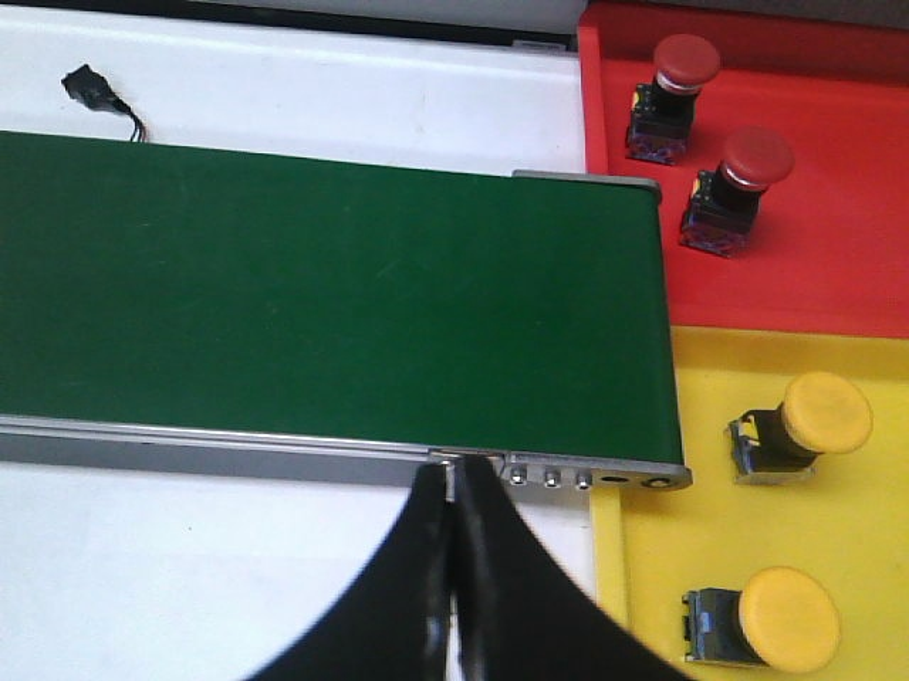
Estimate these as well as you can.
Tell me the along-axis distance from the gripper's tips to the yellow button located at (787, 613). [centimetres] 11.3 cm
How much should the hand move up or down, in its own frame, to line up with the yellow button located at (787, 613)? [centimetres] down by 12.4 cm
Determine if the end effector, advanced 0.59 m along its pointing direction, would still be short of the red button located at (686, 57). no
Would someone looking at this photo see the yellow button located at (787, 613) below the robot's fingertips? yes
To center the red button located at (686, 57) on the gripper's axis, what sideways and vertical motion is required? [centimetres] right by 13.0 cm, then up by 7.2 cm
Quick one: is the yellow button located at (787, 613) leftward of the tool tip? no
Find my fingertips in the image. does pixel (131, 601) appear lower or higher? lower
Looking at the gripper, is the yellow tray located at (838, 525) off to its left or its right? right
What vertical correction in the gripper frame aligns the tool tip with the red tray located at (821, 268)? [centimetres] down by 4.9 cm
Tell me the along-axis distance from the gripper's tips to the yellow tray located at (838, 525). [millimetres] 204 mm
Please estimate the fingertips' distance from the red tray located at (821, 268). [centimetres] 39.3 cm
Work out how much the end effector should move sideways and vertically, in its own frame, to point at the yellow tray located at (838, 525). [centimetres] right by 19.3 cm, then down by 15.1 cm
